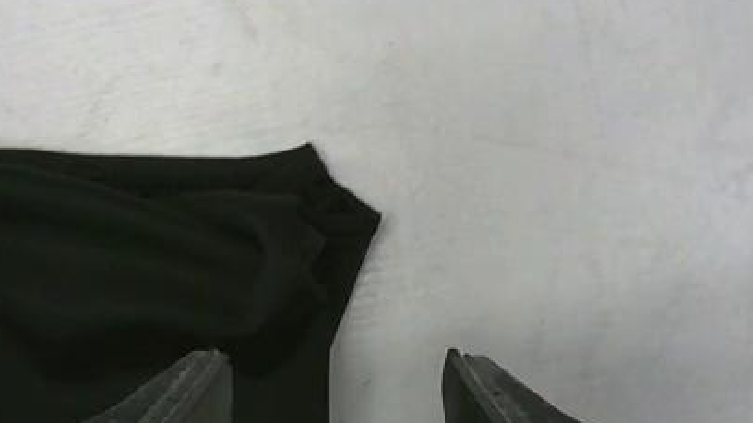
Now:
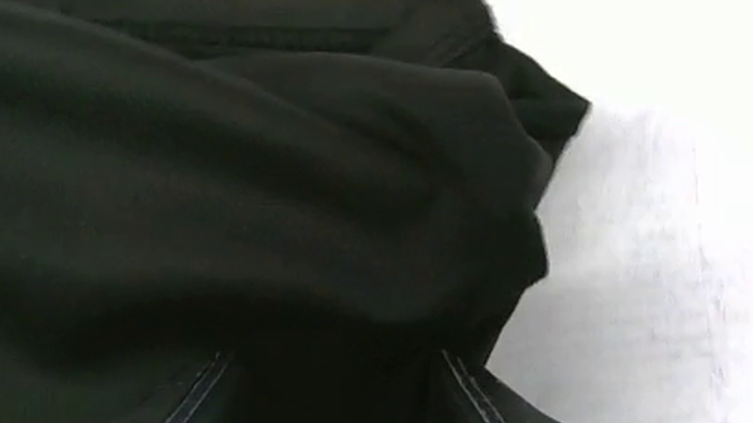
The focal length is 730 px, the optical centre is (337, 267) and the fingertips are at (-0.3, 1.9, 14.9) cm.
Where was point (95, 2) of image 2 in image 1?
[88, 166]
